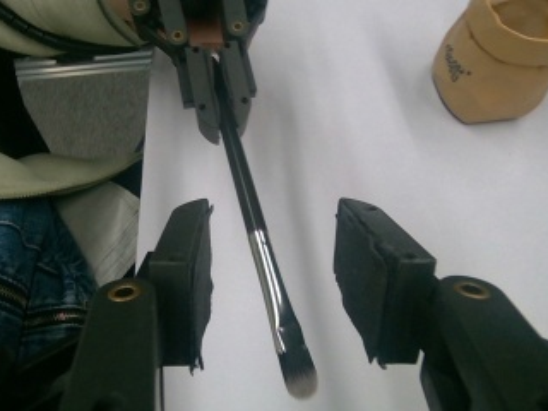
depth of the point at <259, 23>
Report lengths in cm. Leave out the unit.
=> 18.2
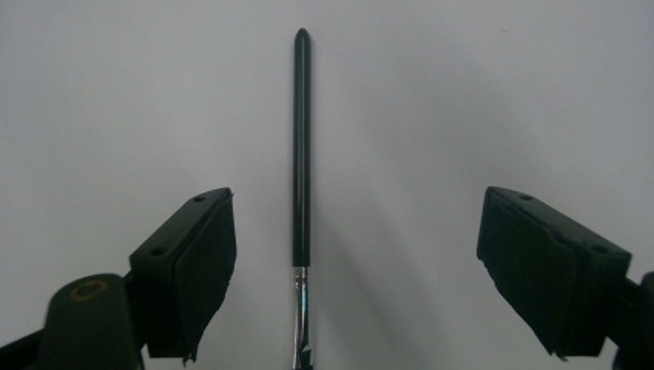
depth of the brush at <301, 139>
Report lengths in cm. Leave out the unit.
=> 14.7
